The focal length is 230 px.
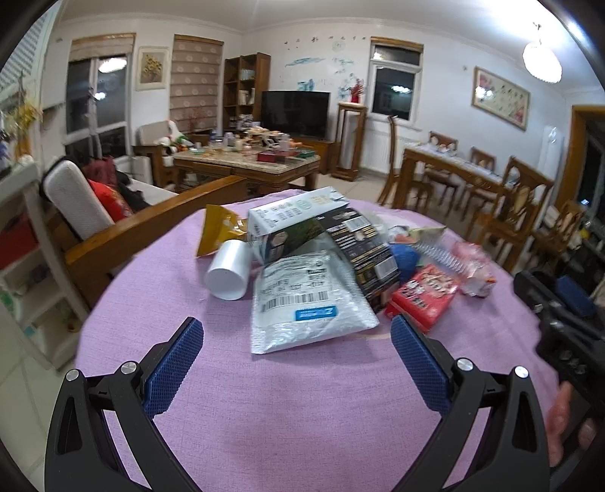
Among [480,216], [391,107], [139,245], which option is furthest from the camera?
[391,107]

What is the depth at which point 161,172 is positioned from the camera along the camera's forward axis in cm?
225.3

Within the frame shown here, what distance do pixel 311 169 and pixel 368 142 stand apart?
165.5cm

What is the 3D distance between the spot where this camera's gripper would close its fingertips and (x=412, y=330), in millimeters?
64

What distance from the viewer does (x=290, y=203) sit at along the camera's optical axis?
242 mm

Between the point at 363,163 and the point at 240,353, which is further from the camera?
the point at 363,163

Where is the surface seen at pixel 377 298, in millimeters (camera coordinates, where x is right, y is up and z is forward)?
(75, -42, 208)

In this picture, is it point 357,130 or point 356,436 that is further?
point 357,130

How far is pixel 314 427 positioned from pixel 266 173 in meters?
1.66

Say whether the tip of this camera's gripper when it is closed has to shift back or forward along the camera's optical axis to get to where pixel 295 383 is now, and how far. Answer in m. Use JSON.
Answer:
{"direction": "forward", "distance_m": 0.024}

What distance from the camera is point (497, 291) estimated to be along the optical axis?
0.790 ft

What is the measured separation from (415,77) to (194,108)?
343.2 cm

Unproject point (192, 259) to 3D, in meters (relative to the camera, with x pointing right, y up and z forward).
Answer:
(-0.126, -0.006, 0.260)

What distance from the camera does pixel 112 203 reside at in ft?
2.32

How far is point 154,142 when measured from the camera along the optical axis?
93.08 inches

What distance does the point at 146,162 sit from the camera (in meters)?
2.22

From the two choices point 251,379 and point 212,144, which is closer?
point 251,379

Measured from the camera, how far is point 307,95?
2833 millimetres

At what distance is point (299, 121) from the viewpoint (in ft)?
10.10

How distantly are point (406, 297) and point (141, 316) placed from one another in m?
0.24

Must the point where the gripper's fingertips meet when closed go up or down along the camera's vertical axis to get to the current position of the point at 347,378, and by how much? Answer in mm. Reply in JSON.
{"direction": "down", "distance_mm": 61}

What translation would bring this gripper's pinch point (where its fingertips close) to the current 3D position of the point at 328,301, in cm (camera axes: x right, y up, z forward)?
(2.5, -0.3, 5.7)

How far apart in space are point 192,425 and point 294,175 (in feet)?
6.08

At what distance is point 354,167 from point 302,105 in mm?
1221

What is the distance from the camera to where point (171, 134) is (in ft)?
8.65

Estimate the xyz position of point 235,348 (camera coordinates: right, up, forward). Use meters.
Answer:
(-0.051, -0.077, 0.175)

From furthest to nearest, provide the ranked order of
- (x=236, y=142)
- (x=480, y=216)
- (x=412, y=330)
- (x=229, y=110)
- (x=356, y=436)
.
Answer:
(x=229, y=110)
(x=236, y=142)
(x=480, y=216)
(x=356, y=436)
(x=412, y=330)
